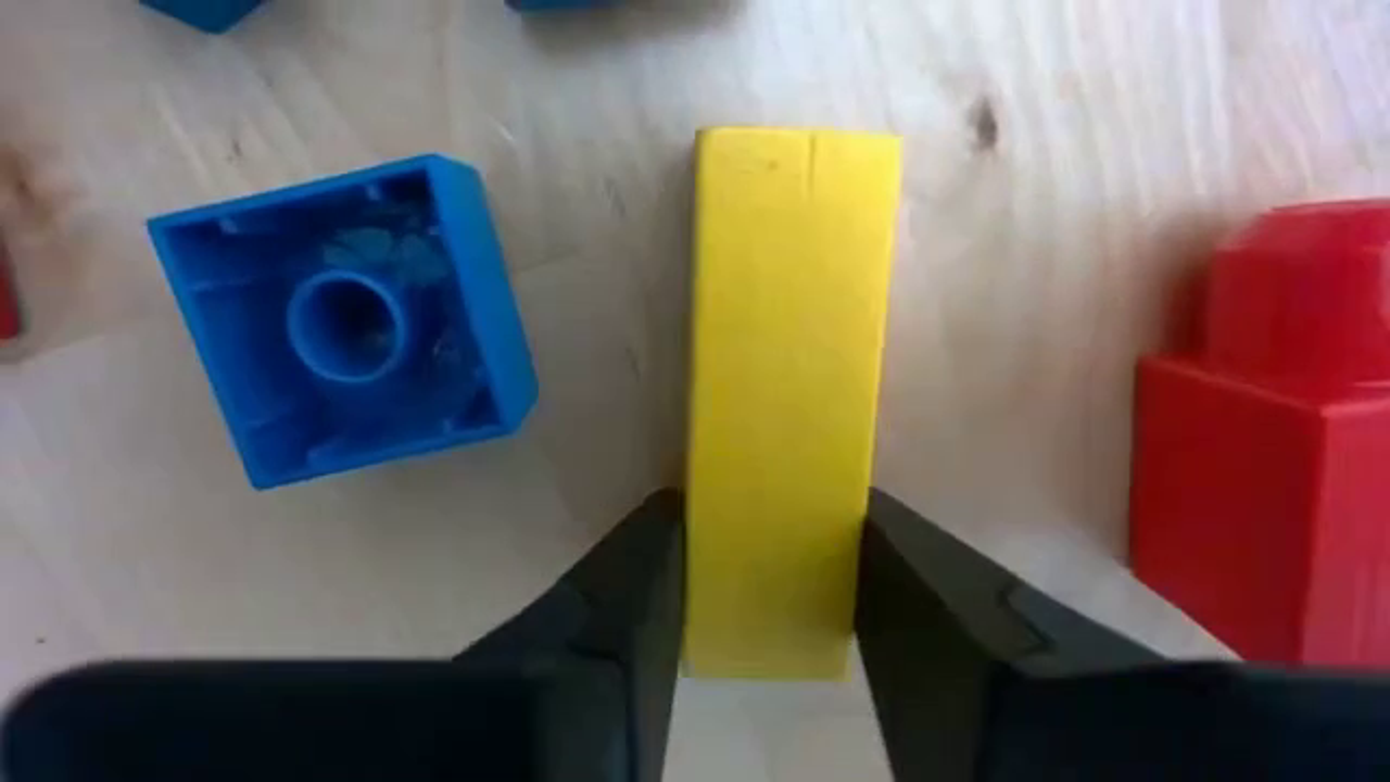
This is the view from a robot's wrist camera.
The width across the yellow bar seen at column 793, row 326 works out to 2.4 cm.
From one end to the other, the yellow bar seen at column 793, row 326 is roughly 7.2 cm.
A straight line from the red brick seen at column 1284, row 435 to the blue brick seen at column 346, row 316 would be 11.0 cm long.
